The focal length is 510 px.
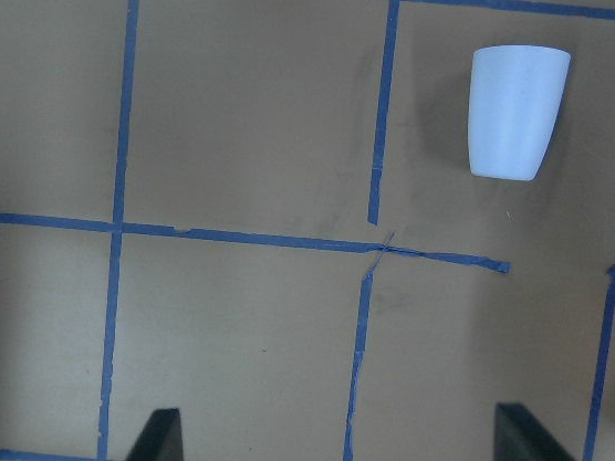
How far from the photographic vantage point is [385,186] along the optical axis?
0.493 metres

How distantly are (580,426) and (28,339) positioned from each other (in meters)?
0.550

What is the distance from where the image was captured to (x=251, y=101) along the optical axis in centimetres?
48.5

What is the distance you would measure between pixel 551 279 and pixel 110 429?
0.457 metres

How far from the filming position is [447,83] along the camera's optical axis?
0.488m

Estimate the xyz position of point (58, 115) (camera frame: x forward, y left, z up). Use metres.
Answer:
(0.483, 0.237, 0.109)

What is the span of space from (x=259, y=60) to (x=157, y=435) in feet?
1.355

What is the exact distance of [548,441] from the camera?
122mm

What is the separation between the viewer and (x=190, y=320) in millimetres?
498

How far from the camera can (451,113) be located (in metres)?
0.490

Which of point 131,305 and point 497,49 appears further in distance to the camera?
point 131,305

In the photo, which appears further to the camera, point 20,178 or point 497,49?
point 20,178

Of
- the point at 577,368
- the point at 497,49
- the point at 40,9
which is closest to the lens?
the point at 497,49

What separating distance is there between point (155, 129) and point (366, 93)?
0.666 feet

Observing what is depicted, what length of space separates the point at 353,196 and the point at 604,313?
0.886 feet

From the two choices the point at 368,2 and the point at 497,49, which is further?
the point at 368,2

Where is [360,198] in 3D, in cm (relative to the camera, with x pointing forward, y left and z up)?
(49.3, -5.0, 3.1)

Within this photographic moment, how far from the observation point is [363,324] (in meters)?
0.500

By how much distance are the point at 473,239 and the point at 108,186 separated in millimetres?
354

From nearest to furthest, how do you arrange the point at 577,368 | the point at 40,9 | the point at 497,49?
the point at 497,49 < the point at 40,9 < the point at 577,368

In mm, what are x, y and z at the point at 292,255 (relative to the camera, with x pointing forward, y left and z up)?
(495, 14, -25)

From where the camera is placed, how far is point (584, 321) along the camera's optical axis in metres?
0.504

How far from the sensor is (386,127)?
489 millimetres
